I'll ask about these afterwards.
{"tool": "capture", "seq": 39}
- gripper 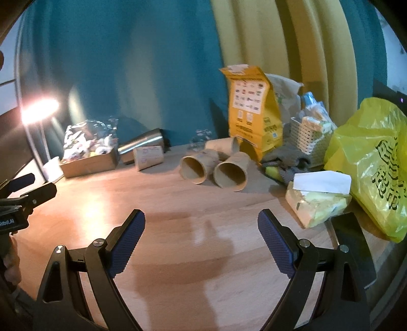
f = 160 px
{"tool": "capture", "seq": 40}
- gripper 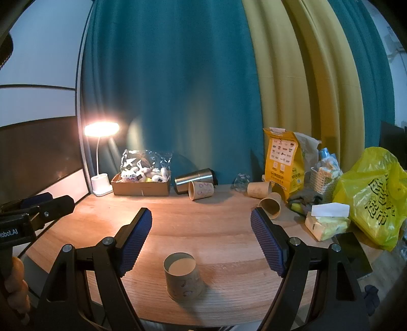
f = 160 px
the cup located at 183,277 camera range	7.5 inches
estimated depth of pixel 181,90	23.6 inches
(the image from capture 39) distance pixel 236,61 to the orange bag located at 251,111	9.7 inches
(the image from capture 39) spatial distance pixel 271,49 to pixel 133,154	23.6 inches
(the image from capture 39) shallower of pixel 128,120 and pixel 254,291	pixel 254,291
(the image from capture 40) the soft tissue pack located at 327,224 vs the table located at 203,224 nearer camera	the soft tissue pack
